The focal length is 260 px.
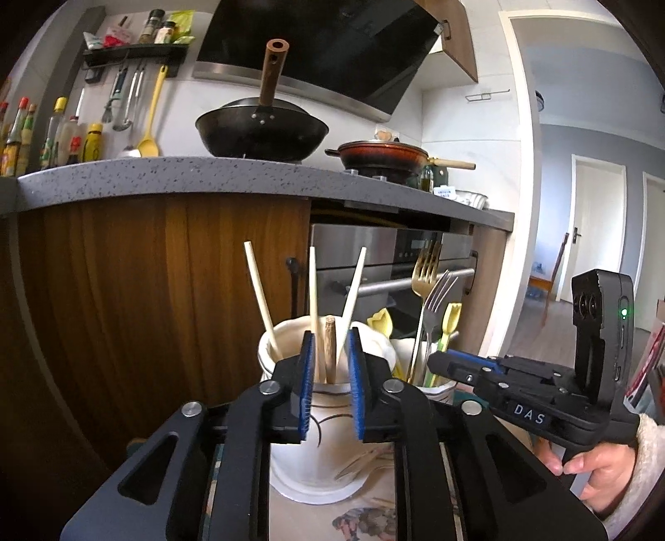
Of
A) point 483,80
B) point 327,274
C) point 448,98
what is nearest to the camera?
point 327,274

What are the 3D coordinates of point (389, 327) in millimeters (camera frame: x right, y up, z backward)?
(50, -46, -219)

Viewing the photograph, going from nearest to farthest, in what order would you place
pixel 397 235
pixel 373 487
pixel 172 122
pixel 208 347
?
pixel 373 487 → pixel 208 347 → pixel 397 235 → pixel 172 122

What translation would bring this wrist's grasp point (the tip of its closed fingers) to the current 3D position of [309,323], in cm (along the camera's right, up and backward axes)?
(-1.7, 0.0, -5.1)

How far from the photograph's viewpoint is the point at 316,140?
1.991 feet

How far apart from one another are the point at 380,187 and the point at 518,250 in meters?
0.926

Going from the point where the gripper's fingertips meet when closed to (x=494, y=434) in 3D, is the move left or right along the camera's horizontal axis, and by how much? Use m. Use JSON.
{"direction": "right", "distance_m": 0.049}

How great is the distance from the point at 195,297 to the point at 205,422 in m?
0.289

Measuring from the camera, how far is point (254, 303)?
370mm

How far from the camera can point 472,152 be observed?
1.061 m

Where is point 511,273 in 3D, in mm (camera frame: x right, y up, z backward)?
(828, 7, -982)

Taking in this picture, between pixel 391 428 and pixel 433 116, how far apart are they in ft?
5.205

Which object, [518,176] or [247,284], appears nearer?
[247,284]

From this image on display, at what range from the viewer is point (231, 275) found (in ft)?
1.113

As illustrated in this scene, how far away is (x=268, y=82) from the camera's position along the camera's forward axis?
1.081ft

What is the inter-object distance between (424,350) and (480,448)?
0.183 m

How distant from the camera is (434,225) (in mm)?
711

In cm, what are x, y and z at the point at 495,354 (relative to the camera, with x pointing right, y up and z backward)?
(82.4, -40.2, -106.1)

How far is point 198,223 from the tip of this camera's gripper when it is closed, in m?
0.258

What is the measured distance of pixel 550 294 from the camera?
1.691 meters

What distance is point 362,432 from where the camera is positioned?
70mm

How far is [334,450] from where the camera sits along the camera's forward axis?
125 mm

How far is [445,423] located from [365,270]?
42.3 cm

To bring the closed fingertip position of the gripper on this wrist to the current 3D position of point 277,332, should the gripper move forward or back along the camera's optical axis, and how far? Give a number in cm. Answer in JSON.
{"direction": "forward", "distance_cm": 3.3}

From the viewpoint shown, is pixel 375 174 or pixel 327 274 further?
pixel 375 174

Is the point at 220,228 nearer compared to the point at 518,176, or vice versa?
the point at 220,228

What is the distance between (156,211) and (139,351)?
19.6cm
